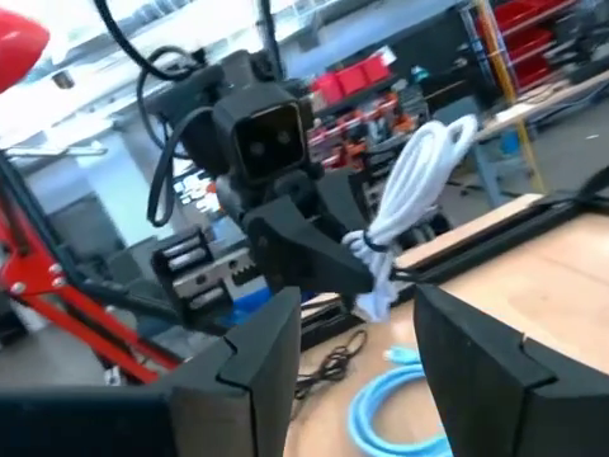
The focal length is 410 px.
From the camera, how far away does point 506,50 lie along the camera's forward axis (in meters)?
4.331

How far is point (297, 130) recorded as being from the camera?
0.255 m

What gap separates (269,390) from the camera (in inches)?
2.64

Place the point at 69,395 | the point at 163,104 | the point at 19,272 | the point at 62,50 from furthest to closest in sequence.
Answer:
the point at 62,50 > the point at 19,272 > the point at 163,104 > the point at 69,395

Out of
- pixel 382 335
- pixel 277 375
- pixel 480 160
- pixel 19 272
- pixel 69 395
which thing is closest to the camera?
pixel 69 395

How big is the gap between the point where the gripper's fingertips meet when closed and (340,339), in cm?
50.6

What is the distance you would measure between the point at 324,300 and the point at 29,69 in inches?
21.25

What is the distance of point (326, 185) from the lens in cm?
24.1

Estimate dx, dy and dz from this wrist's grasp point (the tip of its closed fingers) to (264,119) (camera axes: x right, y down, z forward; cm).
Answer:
(-3.7, -8.2, 13.1)

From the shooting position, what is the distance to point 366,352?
53.0 centimetres

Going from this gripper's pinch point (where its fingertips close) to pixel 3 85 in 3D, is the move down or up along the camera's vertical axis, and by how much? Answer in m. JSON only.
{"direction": "up", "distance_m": 0.170}

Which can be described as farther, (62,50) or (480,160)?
(62,50)

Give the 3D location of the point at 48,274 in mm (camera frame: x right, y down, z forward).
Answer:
(-246, 45, 399)

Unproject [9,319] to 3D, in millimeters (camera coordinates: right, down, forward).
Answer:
(-3429, 1056, 4818)

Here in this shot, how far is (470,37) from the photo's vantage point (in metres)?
4.519

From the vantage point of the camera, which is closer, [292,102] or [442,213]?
[292,102]

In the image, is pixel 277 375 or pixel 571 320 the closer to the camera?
pixel 277 375

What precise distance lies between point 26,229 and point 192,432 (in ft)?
1.439

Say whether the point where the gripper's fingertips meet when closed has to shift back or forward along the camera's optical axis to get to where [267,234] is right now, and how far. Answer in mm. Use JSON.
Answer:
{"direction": "forward", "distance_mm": 118}

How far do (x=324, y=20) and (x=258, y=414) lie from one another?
17.371ft

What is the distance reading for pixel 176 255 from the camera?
0.234 m

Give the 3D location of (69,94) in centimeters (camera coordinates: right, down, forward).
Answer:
(-244.1, -139.0, 430.2)

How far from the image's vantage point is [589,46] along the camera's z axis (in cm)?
211.0

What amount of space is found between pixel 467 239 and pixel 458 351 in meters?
0.638

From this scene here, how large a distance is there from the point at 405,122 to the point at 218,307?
2118mm

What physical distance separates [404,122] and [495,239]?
1.693m

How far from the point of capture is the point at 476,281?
566mm
